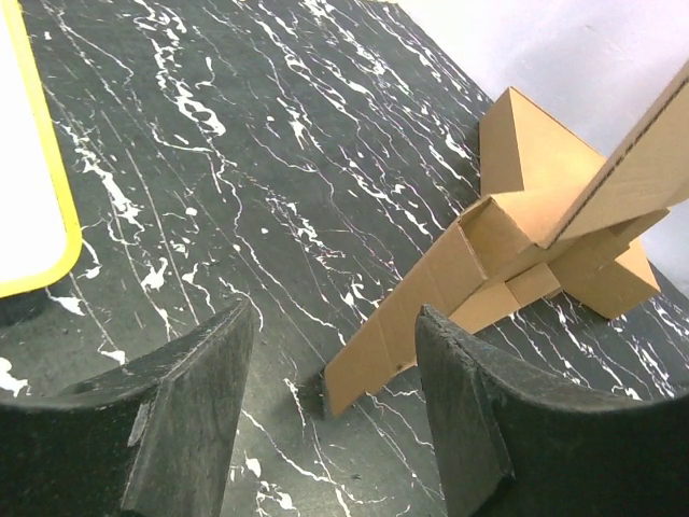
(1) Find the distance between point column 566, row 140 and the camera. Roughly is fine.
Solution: 55 centimetres
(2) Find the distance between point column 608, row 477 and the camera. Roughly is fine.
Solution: 5 centimetres
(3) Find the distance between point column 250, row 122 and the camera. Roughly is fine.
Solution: 35 centimetres
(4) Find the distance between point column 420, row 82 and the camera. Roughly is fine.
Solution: 58 centimetres
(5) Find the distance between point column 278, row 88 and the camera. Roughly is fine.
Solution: 39 centimetres
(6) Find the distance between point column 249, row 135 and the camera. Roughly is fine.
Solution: 34 centimetres
